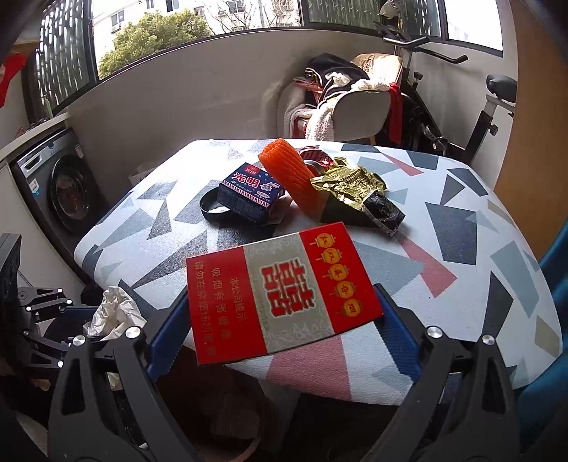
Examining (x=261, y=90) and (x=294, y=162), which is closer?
(x=294, y=162)

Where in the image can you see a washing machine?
(60, 185)

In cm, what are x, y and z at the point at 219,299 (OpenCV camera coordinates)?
(-3.0, 3.2, 9.3)

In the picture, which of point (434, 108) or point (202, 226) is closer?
point (202, 226)

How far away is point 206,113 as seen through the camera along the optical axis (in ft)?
3.650

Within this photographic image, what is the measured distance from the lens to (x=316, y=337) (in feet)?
0.276

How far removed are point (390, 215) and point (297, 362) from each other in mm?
228

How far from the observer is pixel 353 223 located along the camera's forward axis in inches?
12.54

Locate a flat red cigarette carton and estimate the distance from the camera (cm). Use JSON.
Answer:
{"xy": [280, 291], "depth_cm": 9.5}

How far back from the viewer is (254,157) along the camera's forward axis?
542mm

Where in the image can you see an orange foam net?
(295,174)

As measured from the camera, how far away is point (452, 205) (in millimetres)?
321

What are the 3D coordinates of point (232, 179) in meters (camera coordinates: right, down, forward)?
(-0.079, -0.075, 0.326)

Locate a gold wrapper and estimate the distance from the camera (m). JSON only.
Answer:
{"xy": [351, 188], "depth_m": 0.324}

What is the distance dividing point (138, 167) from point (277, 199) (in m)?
1.269

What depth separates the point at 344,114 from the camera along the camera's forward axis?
796 mm

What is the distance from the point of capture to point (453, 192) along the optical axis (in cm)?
35.2

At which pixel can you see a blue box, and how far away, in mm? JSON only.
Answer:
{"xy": [249, 194], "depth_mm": 317}

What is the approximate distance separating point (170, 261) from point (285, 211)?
0.196 m

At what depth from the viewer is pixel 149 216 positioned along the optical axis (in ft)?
1.299

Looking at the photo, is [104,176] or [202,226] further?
[104,176]

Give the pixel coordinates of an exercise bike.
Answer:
(479,131)

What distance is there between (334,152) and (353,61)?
3.256 feet
